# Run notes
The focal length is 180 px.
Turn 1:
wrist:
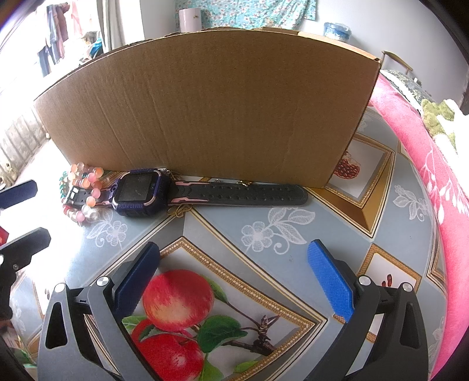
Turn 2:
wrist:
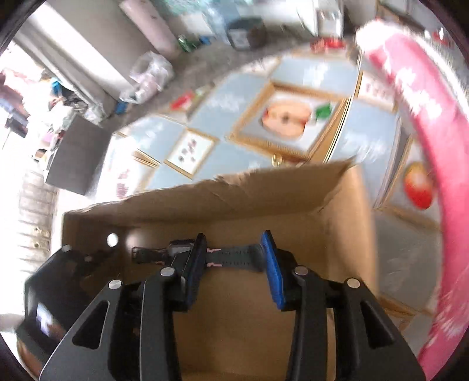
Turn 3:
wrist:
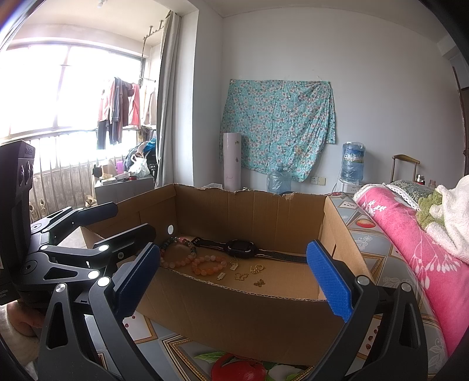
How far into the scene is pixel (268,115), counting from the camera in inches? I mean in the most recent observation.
76.4
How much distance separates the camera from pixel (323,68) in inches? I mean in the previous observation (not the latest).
8.6
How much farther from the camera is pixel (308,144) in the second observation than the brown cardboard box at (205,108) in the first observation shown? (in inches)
3.7
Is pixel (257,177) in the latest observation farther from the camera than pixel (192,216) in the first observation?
Yes.
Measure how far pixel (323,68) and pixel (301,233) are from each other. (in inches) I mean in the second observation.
10.5
